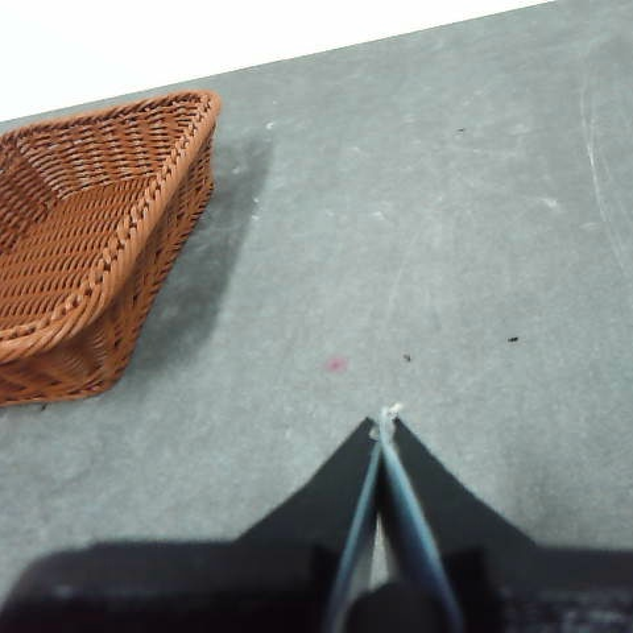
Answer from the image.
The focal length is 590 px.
[request] left or right of the gripper, the basket located at (63,264)?
[reply] Left
[request] what's the forward distance to the basket located at (63,264) from the fingertips along the gripper's axis
[reply] ~28.1 cm
